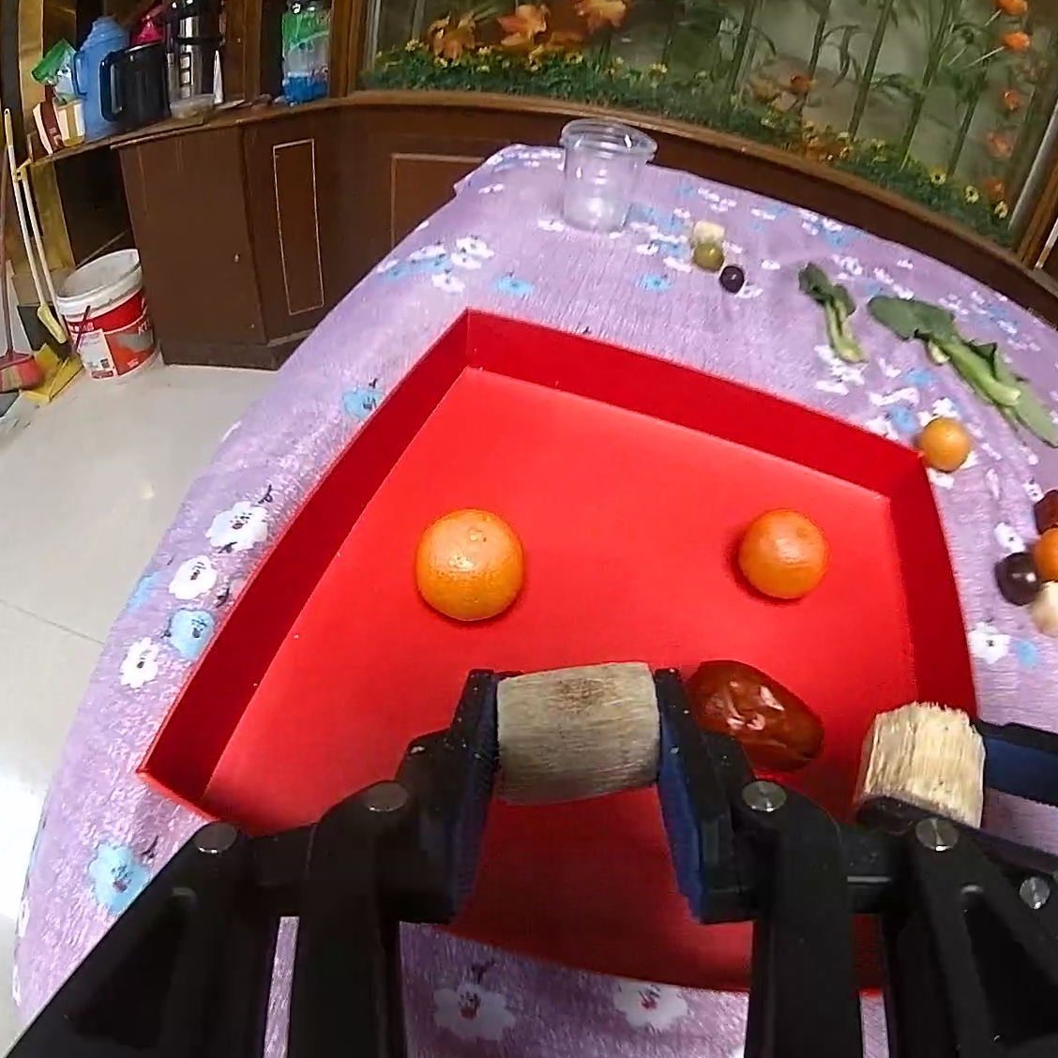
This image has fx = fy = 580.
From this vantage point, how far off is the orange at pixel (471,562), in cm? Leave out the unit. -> 17.1
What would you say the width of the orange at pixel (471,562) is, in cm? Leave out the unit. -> 3.4
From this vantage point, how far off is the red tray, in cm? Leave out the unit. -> 24.7
